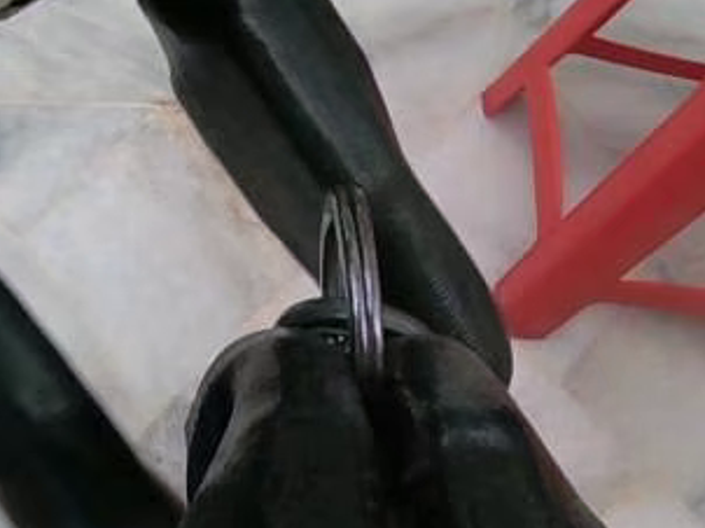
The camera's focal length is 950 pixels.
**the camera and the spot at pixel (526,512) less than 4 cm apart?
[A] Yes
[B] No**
[B]

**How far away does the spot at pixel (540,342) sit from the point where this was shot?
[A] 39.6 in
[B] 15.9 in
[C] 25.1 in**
[A]

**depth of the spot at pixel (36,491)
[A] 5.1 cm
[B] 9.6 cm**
[B]

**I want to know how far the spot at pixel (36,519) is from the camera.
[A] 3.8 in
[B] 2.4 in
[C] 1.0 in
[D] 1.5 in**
[A]

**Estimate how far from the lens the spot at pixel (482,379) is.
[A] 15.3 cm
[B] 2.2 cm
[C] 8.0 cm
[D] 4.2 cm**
[C]

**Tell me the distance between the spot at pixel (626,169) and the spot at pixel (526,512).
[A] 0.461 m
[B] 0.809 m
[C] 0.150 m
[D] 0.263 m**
[B]

